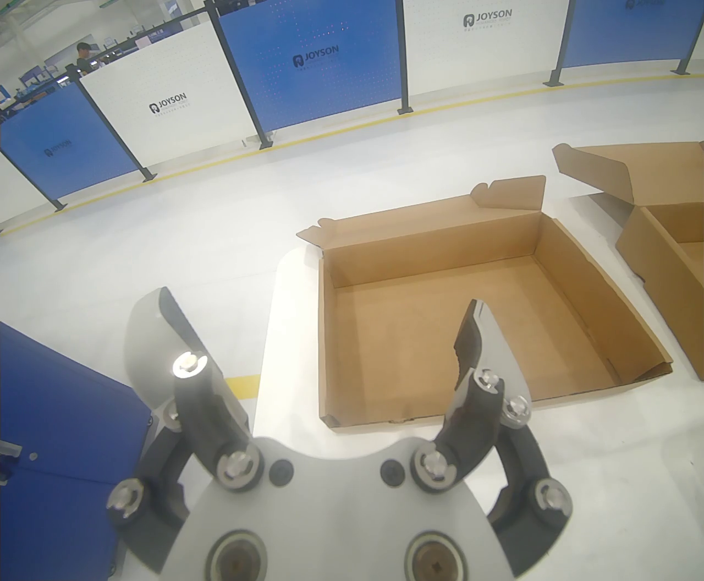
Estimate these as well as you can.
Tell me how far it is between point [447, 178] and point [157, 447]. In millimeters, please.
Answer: It comes to 2073 millimeters.
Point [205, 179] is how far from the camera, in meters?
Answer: Its depth is about 2.608 meters.
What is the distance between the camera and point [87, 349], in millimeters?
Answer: About 1524 millimeters.
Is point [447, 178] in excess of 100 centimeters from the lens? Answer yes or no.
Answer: yes
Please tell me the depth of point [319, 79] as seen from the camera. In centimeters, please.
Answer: Roughly 240.9 centimeters.
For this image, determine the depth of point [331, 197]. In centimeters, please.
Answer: Looks like 194.5 centimeters.
